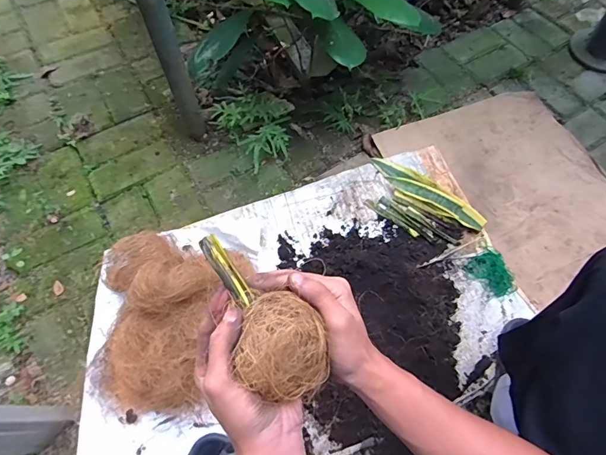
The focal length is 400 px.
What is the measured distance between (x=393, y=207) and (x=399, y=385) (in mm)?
588

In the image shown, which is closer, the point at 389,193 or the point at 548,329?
the point at 548,329

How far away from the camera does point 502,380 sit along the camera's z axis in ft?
2.237

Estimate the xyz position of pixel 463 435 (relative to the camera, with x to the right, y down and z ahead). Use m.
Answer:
(0.148, 0.187, 0.362)

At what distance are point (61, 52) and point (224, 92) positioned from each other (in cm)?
51.5

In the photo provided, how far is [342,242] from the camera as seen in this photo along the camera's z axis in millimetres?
884

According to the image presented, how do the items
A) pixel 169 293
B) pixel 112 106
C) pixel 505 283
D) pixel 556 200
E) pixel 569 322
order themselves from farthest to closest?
pixel 112 106, pixel 556 200, pixel 505 283, pixel 169 293, pixel 569 322

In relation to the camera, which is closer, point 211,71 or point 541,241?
point 541,241

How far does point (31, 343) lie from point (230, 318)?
2.317 ft

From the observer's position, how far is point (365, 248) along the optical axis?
0.865m

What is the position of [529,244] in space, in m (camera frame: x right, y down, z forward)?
(0.520, 0.037, 0.867)

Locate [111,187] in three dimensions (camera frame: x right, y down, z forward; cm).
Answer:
(-45.6, -10.0, 101.9)

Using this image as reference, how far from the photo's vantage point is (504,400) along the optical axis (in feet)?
2.121

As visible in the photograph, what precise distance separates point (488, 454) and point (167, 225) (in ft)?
2.608

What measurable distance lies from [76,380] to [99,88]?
76.2 cm

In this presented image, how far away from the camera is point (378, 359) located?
37.5cm

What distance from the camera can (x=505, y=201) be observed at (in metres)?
0.915

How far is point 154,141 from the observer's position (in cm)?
106.8

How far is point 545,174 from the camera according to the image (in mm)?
946

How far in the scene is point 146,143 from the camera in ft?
3.497

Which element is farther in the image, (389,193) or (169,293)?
(389,193)

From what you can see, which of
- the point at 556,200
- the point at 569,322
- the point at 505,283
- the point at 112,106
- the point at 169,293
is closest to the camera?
the point at 569,322

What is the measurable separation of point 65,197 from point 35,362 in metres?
0.377
